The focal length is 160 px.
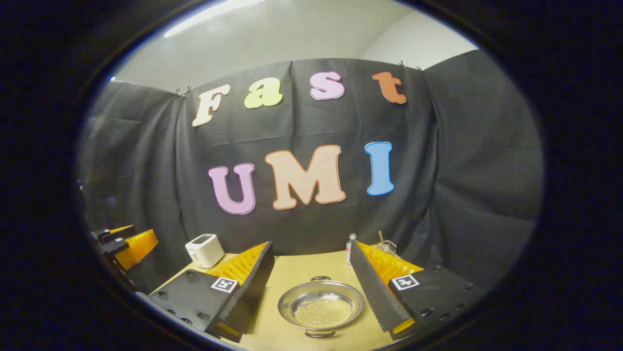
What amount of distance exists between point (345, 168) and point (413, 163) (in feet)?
1.362

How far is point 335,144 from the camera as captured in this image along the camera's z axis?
2.509ft

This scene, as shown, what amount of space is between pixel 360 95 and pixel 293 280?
113.0cm

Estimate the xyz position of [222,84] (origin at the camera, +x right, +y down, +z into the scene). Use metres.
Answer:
(-0.586, -0.705, 0.715)

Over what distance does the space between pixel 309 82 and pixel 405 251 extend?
134.5 cm

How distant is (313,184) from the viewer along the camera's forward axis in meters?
0.767

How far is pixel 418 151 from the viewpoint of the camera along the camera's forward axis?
749 millimetres

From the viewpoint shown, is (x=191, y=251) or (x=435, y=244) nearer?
(x=191, y=251)

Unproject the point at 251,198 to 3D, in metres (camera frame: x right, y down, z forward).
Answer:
(-0.313, 0.113, 0.763)

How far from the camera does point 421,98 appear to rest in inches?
29.18

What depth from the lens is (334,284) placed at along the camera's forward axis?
417mm

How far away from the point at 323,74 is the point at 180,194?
1.200 metres

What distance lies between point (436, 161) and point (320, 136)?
0.745 m

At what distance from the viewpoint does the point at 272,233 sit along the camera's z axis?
786 mm

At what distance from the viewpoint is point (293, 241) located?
2.605ft

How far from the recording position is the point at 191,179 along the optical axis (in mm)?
712

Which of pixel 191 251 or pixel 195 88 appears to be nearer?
pixel 191 251

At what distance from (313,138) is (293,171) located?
0.210m

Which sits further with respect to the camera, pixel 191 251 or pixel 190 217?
pixel 190 217

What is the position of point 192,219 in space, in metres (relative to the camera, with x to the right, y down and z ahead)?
(-0.734, 0.279, 0.723)

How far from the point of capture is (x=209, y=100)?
0.716 m
